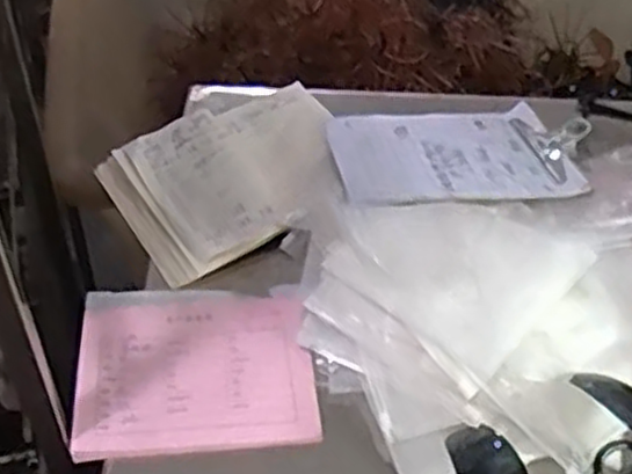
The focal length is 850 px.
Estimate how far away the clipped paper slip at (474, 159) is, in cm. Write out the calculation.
Opposite edges: (335, 166), (565, 149)
Physical size ≈ 21.1 cm
Size in pixels = √((565 − 335)² + (166 − 149)²) = 231 px
Depth = focal length × physical size ÷ size in pixels = 850 × 21.1 ÷ 231 = 77.6 cm
